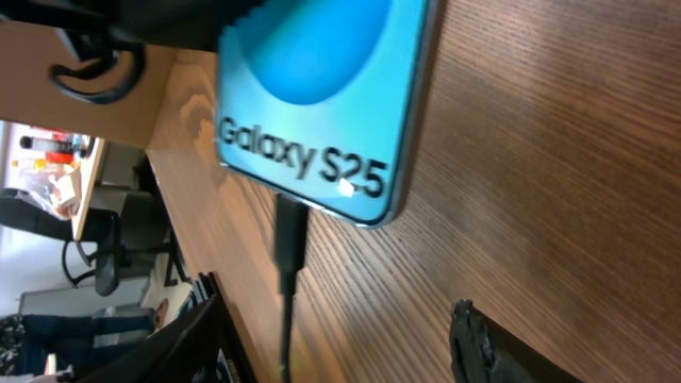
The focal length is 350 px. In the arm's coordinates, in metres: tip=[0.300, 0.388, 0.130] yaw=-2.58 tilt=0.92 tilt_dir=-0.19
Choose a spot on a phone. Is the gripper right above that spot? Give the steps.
Phone: at (322, 59)
Where the gripper would land: (506, 278)
Offset right in the picture ≈ 0.012 m (as if seen from straight overhead; perspective puts the point's pixel left of the landing spot)
Offset up in the picture ≈ 0.063 m
Picture right, in the arm's axes = (cos(yaw), sin(yaw)) = (cos(-2.58), sin(-2.58)) = (-0.846, -0.533)
Picture up, in the arm's axes = (-sin(yaw), cos(yaw)) = (0.533, -0.846)
Move = offset right · picture right + offset up · picture up = 0.012 · (-0.846, -0.533) + 0.063 · (0.533, -0.846) = (0.023, -0.060) m
Goal = tip + move = (0.300, 0.388) + (0.023, -0.060) = (0.323, 0.328) m
Distance to move = √(0.023² + (-0.060)²) = 0.064 m
Lined up (within 0.02 m)? 0.064 ≥ 0.02, so no
